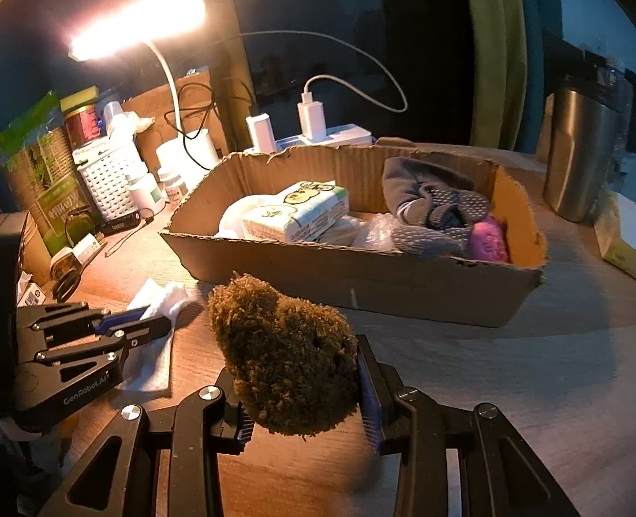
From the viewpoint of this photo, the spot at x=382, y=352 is 6 in away.
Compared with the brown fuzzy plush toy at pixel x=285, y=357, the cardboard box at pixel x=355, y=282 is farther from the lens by 3 in.
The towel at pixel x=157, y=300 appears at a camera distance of 7 in.
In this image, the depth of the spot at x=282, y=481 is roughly 4 in.
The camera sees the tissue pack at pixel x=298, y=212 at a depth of 7 in.
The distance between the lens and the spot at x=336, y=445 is 5 in.
